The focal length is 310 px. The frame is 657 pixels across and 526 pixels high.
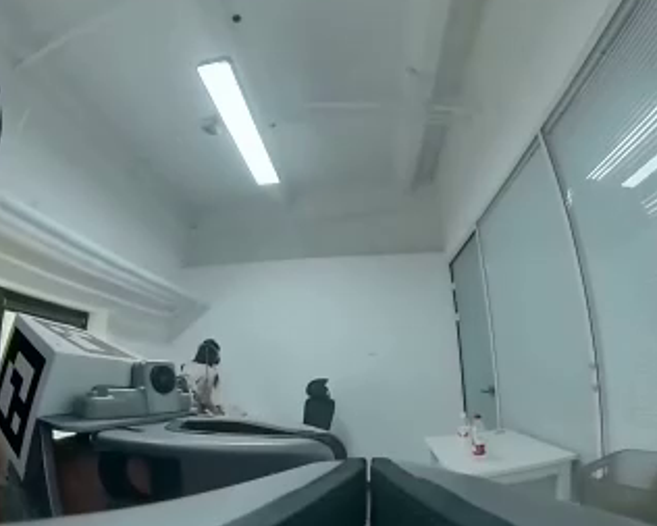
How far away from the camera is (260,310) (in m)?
3.385

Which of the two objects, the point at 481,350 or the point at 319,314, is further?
the point at 319,314

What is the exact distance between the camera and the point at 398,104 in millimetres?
2697

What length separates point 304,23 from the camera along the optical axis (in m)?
2.003

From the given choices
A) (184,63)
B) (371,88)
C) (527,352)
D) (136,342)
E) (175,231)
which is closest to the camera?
(527,352)

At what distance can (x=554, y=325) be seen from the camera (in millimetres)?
1318

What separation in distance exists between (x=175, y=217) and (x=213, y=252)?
61.9 centimetres

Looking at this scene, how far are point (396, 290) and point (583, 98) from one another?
2501mm

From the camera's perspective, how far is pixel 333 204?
148.17 inches

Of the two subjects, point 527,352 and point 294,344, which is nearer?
point 527,352

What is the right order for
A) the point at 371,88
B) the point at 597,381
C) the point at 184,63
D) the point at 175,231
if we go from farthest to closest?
the point at 175,231 > the point at 371,88 > the point at 184,63 > the point at 597,381

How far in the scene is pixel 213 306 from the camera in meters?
3.473

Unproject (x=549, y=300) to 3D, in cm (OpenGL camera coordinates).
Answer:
(112.6, -16.9, -136.6)

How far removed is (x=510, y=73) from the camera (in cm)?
165.8

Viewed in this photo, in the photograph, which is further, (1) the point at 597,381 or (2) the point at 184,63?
(2) the point at 184,63

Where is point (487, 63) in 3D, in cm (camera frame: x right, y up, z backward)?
(110.5, 149.1, -195.3)

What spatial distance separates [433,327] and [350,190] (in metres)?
1.904

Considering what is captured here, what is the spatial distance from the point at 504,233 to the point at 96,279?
3226mm

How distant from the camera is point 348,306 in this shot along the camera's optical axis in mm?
3288

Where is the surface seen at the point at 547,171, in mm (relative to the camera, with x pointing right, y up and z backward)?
(1103, 501, -1374)

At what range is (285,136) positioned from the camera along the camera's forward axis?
119.78 inches

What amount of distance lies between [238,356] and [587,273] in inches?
123.47

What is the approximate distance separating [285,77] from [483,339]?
2.668 m
